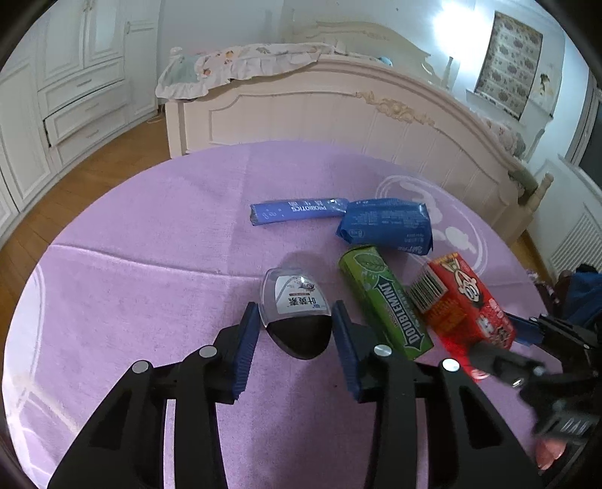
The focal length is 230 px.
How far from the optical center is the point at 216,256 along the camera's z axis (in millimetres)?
150

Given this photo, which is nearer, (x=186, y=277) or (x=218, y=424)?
(x=218, y=424)

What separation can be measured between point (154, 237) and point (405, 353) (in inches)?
7.15

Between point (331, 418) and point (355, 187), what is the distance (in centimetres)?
21.1

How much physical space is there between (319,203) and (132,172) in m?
1.43

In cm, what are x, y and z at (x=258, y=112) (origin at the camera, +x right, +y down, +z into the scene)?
(-14.9, -56.4, 81.3)

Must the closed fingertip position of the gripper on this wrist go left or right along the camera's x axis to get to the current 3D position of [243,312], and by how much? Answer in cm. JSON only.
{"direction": "left", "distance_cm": 3.0}

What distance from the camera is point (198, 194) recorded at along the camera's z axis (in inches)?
7.24

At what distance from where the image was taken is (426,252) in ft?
0.51

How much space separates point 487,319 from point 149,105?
2.66m

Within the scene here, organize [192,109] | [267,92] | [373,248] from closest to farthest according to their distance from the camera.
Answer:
[373,248] → [267,92] → [192,109]

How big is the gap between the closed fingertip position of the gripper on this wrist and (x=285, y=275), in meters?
0.02

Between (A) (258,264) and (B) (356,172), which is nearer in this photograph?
(A) (258,264)

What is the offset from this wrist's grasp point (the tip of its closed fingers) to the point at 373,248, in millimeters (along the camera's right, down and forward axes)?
(54, -37, 25)

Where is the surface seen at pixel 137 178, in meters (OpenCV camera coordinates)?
(-0.157, -0.072, 0.182)

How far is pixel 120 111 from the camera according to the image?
1.32 m

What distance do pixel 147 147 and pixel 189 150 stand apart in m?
0.66

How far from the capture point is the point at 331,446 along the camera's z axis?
0.281 ft

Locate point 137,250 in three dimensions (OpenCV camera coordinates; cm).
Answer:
(-11.3, -0.1, 13.7)

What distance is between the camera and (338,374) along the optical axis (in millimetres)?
114

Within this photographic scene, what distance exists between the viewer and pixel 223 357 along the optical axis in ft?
0.26

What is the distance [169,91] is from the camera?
0.68 metres

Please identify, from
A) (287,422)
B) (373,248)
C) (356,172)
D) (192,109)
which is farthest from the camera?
(192,109)

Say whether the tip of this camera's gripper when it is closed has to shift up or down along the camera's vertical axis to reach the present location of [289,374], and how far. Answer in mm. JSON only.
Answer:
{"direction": "down", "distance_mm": 30}

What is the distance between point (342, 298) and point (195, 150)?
1.14m

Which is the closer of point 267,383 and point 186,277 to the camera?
point 267,383

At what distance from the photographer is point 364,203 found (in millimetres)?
176
